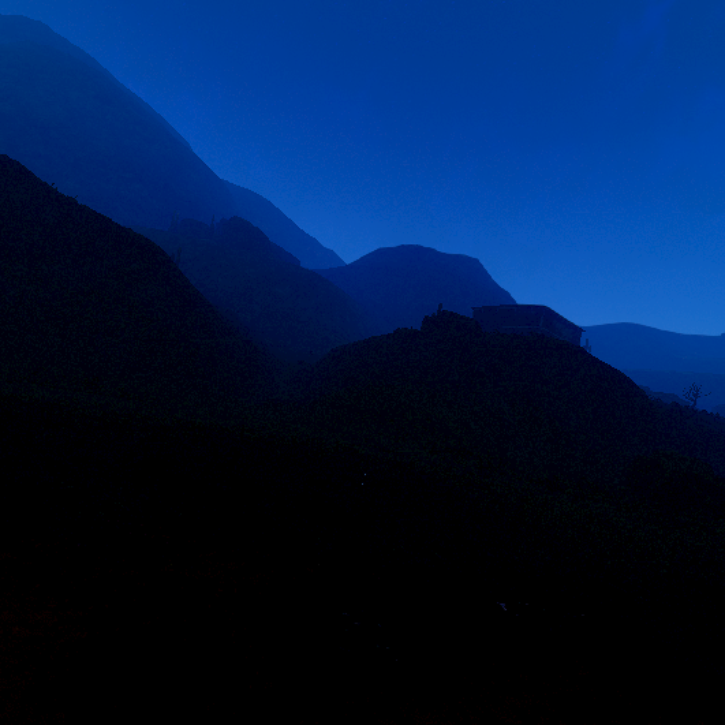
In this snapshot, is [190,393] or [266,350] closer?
[190,393]

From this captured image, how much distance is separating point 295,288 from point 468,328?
33.7 m

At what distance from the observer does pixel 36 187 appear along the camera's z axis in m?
27.1

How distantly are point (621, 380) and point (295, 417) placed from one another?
20.7 m

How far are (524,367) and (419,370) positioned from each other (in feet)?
21.4

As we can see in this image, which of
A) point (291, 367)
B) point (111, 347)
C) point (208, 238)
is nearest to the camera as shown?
point (111, 347)

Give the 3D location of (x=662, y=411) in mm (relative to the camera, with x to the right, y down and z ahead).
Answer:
(20625, 3430, 31272)

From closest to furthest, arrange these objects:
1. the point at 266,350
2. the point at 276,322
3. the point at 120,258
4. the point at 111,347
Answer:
1. the point at 111,347
2. the point at 120,258
3. the point at 266,350
4. the point at 276,322

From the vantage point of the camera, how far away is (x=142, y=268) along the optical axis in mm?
25922

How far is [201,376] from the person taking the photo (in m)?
24.9

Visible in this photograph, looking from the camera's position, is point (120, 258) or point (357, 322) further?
point (357, 322)

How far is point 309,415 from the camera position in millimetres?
21189

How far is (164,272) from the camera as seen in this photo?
1079 inches

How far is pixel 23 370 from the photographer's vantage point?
54.6 ft

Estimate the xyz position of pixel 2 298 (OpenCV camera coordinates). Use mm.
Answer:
(-16959, -3013, 19701)

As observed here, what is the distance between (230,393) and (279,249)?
185ft

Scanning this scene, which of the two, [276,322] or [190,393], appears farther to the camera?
[276,322]

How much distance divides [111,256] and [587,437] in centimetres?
2885

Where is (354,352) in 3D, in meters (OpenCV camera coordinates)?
(-0.70, -0.71, 33.49)

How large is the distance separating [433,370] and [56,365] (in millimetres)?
20354

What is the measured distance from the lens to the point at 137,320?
23.7 metres

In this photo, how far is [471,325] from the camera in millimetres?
35049

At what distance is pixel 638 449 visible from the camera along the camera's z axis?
81.4 feet
